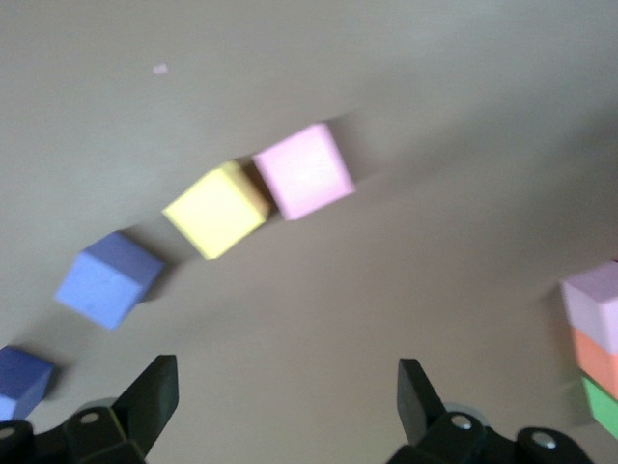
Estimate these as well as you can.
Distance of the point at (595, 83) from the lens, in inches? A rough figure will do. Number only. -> 14
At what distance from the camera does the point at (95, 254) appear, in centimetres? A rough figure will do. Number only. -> 35
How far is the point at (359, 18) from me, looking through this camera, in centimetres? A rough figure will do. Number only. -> 33
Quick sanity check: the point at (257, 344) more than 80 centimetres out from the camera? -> No
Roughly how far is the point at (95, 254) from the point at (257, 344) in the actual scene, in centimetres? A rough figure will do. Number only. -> 20
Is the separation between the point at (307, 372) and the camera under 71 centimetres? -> Yes
